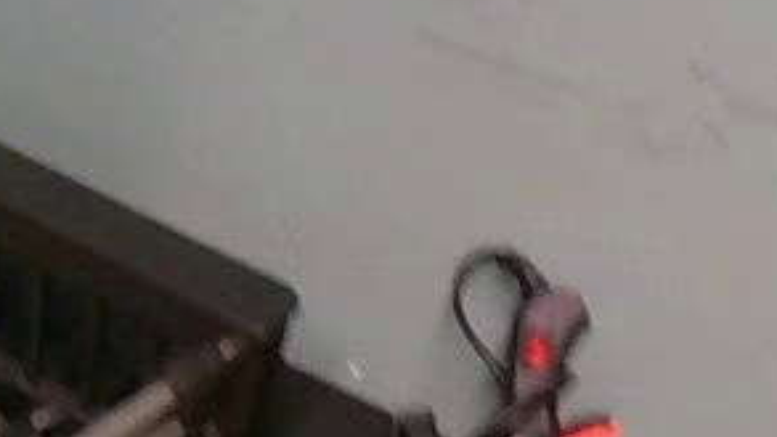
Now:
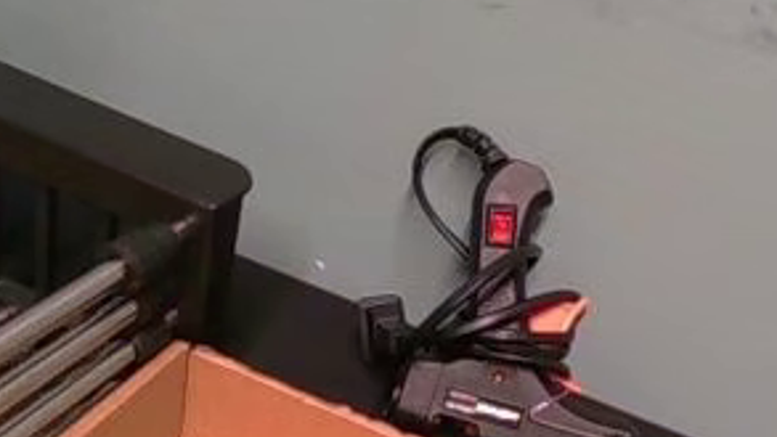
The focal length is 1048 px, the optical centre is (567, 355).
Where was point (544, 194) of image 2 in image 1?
[582, 319]
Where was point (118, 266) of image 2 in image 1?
[165, 391]
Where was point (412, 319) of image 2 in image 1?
[445, 432]
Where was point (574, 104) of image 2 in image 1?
[615, 235]
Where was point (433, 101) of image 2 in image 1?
[476, 221]
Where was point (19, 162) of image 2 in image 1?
[75, 275]
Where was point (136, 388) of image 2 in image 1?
out of view
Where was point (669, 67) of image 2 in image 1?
[711, 206]
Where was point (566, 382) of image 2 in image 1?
out of view
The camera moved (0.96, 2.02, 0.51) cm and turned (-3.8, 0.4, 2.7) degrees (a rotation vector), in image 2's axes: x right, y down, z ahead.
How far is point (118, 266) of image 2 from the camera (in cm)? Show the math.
Same point in image 1: (165, 391)
Lens distortion: small
With the camera's turn undone = (165, 391) rotated by (3.8, -0.4, -2.7) degrees = (157, 341)
Shift in y = 341 − 266 = 75 px
Pixels from centre = 341 − 355 = -14 px
Depth = (focal length × move down − pixels from centre × move ahead) ÷ shift = (1048 × 2.02 − (-14) × 0.51) ÷ 75 = (2116.96 − (-7.14)) ÷ 75 = 2124.1 ÷ 75 = 28.3 cm
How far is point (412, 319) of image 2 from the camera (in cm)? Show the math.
Same point in image 1: (445, 432)
Lens distortion: small
With the camera's turn undone = (445, 432) rotated by (3.8, -0.4, -2.7) degrees = (440, 368)
Shift in y = 368 − 319 = 49 px
Pixels from centre = 368 − 355 = 13 px
Depth = (focal length × move down − pixels from centre × move ahead) ÷ shift = (1048 × 2.02 − 13 × 0.51) ÷ 49 = (2116.96 − 6.63) ÷ 49 = 2110.33 ÷ 49 = 43.1 cm
